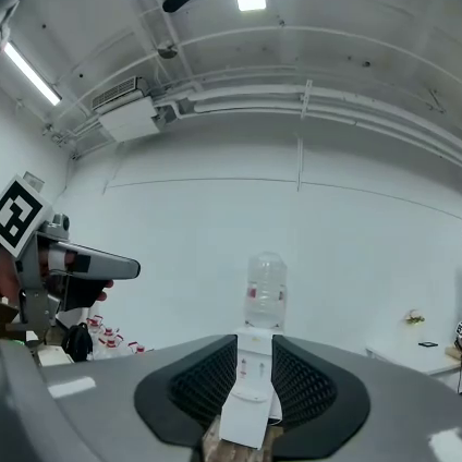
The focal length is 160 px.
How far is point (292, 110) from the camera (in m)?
1.226
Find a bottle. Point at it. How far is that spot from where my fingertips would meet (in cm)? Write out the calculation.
Where the fingertips would meet: at (242, 333), depth ≈ 10.7 cm
Bottle: at (265, 302), depth ≈ 97.2 cm
Forward = object depth − fingertip depth = 97.2 − 10.7 = 86.5 cm
Right of the fingertips ≈ 8.2 cm
Down from the fingertips ≈ 22.6 cm
Straight-line distance = √(forward² + right² + down²) = √(86.5² + 8.2² + 22.6²) = 89.8 cm
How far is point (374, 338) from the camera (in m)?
1.049
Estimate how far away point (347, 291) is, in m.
1.163
